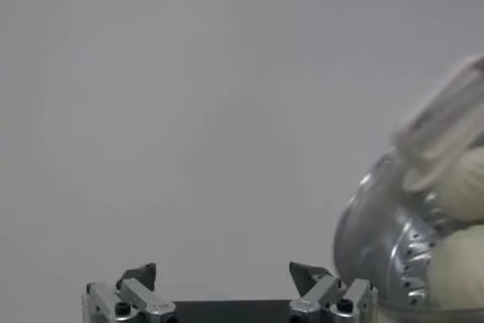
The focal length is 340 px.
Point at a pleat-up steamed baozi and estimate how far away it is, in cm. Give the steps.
Pixel: (482, 185)
Endpoints: (481, 147), (481, 217)
Span in the image = 217 - 147 = 70 px
True span ≈ 6.4 cm
Depth = focal length · true span / span in the image = 340 · 6.4 / 70 = 31.1 cm
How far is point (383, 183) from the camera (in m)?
0.357
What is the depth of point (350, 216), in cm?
35.1
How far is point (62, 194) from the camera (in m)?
0.615
